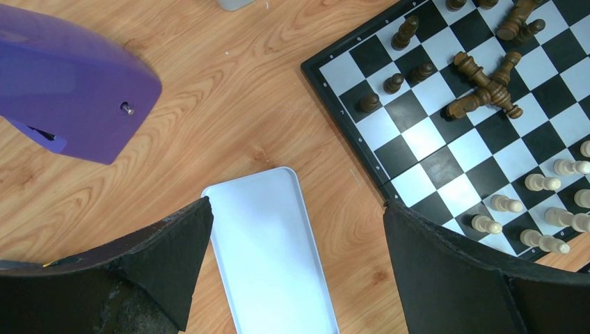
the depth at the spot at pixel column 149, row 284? 86 mm
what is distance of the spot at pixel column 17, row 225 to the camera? 319 mm
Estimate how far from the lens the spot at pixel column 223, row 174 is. 312 mm
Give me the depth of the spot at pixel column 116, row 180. 316 mm
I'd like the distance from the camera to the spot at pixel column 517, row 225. 287 mm
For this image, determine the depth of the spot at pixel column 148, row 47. 313 mm
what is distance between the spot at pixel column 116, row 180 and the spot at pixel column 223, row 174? 115 mm
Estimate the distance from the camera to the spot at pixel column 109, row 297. 67 mm
